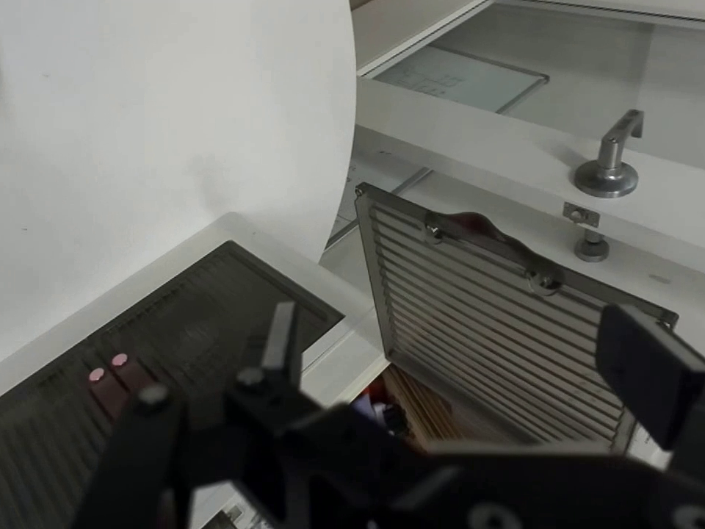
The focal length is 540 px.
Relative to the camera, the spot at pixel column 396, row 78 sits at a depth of 1322 millimetres.
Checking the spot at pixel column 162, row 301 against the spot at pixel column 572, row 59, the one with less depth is the spot at pixel column 162, row 301.
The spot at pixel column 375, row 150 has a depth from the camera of 1047 millimetres.
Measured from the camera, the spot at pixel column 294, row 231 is 749 millimetres away.
